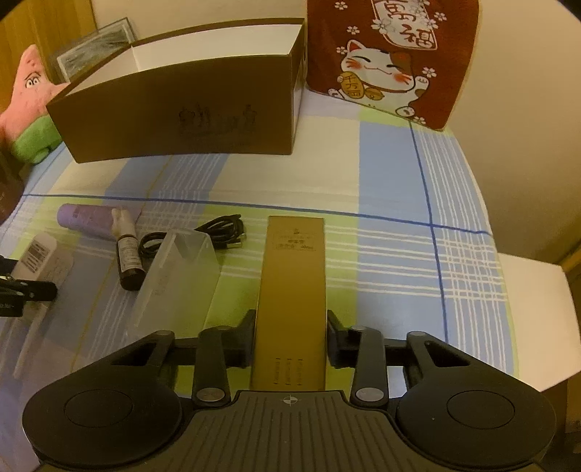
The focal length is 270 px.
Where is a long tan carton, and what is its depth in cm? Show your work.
Location: (292, 291)
Edge pixels: (257, 302), (326, 305)
Apparent size = √((326 − 257)² + (305 − 302)²) = 69 px
Real size ≈ 3.2 cm
Distance = focal length × real size / apparent size = 270 × 3.2 / 69 = 12.5 cm
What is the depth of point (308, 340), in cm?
11.5
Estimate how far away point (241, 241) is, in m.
0.230
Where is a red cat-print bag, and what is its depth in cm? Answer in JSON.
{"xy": [391, 57], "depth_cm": 27.7}
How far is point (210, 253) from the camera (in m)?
0.185
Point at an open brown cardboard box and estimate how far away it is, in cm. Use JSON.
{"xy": [181, 105], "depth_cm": 23.8}
